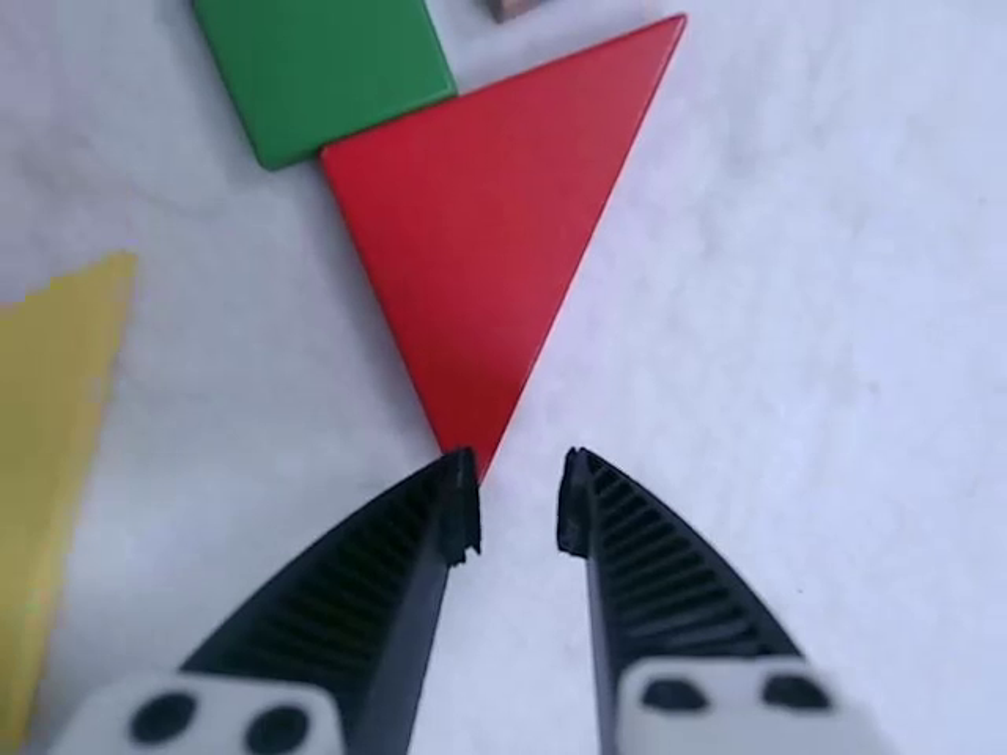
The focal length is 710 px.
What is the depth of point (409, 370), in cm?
12.3
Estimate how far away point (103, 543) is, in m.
0.128
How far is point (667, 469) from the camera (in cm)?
14.0
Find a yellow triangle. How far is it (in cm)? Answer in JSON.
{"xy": [57, 337], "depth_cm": 11.9}
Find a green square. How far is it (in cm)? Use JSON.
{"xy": [317, 71], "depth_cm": 11.4}
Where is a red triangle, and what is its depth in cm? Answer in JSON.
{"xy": [474, 197], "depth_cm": 11.9}
